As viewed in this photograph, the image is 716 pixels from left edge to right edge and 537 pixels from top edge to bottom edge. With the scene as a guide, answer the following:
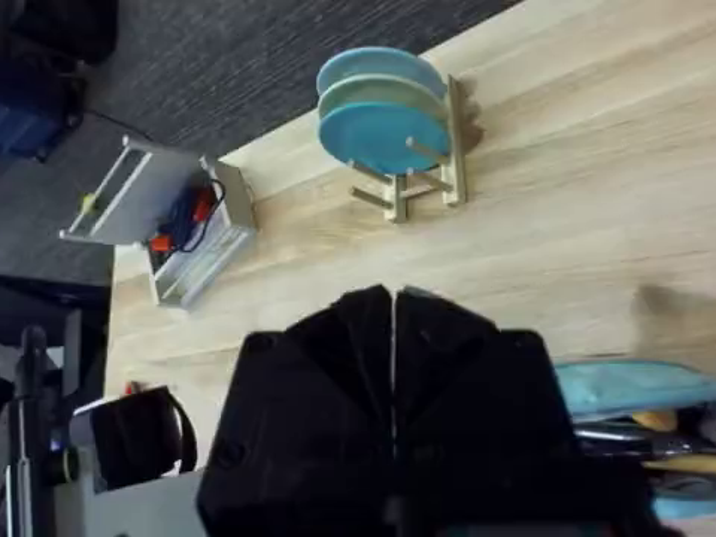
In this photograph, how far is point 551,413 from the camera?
0.117m

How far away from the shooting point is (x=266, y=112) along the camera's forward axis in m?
2.277

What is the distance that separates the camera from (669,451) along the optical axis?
0.302 meters

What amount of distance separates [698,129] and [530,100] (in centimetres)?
13.7

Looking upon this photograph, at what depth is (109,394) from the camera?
2.923ft

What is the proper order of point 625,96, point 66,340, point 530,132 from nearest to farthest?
1. point 625,96
2. point 530,132
3. point 66,340

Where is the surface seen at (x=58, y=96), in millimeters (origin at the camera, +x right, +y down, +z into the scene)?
(-1989, -1153, 3737)

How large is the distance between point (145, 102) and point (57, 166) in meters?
1.226

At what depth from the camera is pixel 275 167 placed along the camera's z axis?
688 millimetres

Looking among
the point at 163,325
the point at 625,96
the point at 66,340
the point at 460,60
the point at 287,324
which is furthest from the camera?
the point at 66,340

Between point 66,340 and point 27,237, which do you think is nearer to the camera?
point 66,340

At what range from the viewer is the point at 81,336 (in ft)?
5.339

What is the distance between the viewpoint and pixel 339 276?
0.582 meters

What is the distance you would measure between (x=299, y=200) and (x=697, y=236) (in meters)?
0.421

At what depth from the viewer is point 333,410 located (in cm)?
12.4

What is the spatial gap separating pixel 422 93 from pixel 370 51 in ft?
0.176

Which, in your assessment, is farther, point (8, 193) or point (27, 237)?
point (8, 193)

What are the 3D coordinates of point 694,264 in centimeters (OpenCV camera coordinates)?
(22.6, -0.2, 35.4)

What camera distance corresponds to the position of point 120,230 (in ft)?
2.458

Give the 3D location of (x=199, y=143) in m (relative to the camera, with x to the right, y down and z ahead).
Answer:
(-0.746, -0.589, 2.611)

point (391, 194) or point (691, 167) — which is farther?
point (391, 194)

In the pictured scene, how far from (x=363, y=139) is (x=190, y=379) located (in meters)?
0.440

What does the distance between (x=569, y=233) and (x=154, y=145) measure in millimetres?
492
